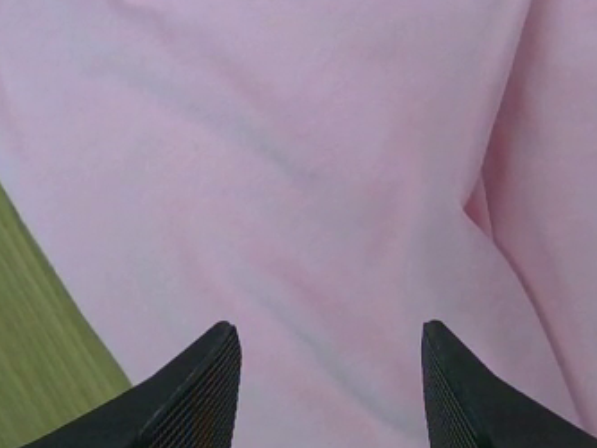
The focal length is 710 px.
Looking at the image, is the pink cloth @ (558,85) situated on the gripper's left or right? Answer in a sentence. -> To bring the tool in line with the pink cloth @ (558,85), nudge it right.
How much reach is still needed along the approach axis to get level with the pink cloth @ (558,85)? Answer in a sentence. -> Projected onto the approach axis, the distance from the fingertips to the pink cloth @ (558,85) comes to 104 mm.
